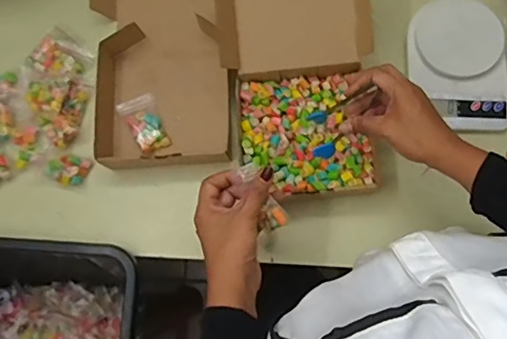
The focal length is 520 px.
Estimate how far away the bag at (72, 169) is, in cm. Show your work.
Edges: (44, 168), (92, 167)
Actual size ~ 6.2 cm
Apparent size = sqrt((92 - 44)**2 + (168 - 167)**2) = 48 px
Depth = focal length * actual size / apparent size = 520 * 6.2 / 48 = 67.2 cm
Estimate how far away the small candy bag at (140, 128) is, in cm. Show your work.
Edges: (132, 99), (154, 153)
Actual size ~ 7.8 cm
Apparent size = sqrt((154 - 132)**2 + (153 - 99)**2) = 58 px
Depth = focal length * actual size / apparent size = 520 * 7.8 / 58 = 69.9 cm
